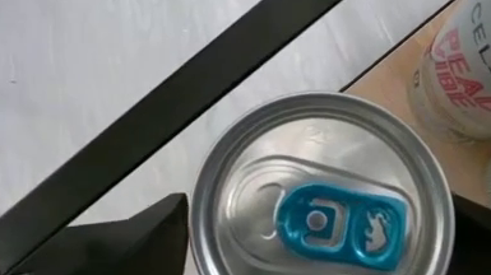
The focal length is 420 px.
Right now, the slim blue can located at 324,227 is 0.022m from the gripper tips.
